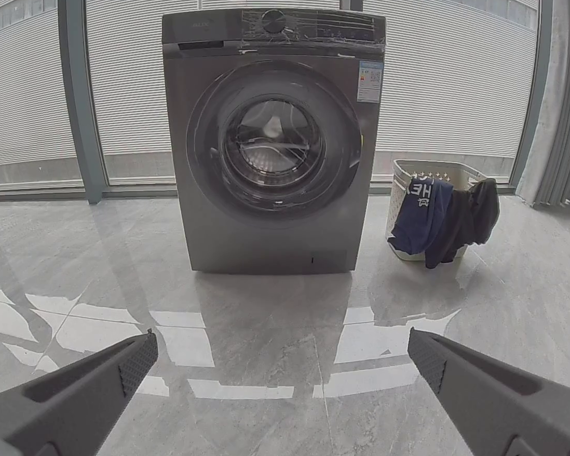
(1) I'd like the distance from the camera to the spot at (445, 63). A rough figure will do.
Solution: 1302 mm.
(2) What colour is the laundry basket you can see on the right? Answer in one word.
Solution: Cream
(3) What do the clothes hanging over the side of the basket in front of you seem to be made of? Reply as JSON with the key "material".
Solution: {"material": "fabric"}
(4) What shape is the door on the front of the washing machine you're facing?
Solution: The door is round.
